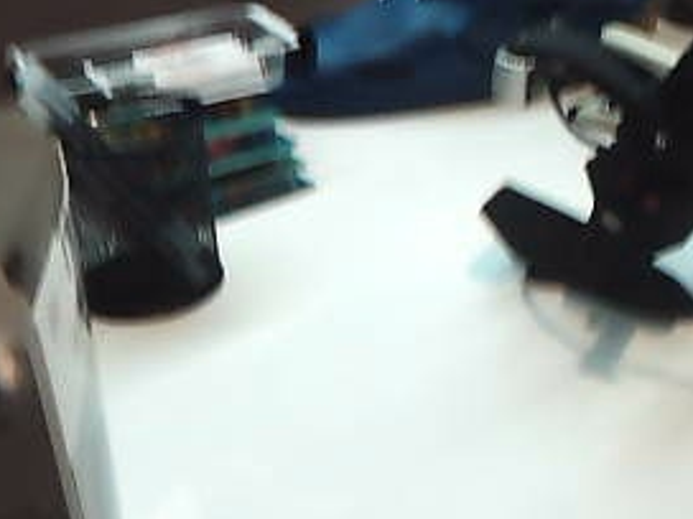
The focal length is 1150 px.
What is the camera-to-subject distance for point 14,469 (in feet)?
0.99

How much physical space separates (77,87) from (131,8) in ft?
0.54

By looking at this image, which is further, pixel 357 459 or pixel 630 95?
pixel 630 95

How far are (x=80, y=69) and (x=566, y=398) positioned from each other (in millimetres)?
415

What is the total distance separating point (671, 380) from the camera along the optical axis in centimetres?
54.1

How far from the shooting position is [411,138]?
82.1 cm

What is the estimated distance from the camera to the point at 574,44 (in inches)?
22.19

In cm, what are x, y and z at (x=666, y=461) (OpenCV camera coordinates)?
(13.5, 8.5, 49.1)

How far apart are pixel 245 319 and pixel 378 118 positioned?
0.954 ft

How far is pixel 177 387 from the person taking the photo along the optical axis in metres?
0.56

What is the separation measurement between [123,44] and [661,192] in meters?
0.41

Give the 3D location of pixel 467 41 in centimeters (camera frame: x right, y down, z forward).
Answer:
(9.0, -16.2, 84.6)

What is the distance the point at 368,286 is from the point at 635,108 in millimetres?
179

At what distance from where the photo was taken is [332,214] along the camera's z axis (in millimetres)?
719

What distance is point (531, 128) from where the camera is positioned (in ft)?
2.70

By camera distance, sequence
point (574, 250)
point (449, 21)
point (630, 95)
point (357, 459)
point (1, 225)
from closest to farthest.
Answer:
point (1, 225)
point (357, 459)
point (630, 95)
point (574, 250)
point (449, 21)

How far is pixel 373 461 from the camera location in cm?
50.5

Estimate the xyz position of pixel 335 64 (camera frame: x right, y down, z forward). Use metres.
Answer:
(-0.009, -0.145, 0.850)

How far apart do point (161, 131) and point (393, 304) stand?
0.15m

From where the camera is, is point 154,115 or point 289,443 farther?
point 154,115

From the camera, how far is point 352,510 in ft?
1.57

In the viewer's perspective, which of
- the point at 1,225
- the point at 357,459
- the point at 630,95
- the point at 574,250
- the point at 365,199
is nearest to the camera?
the point at 1,225

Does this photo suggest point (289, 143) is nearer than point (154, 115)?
No
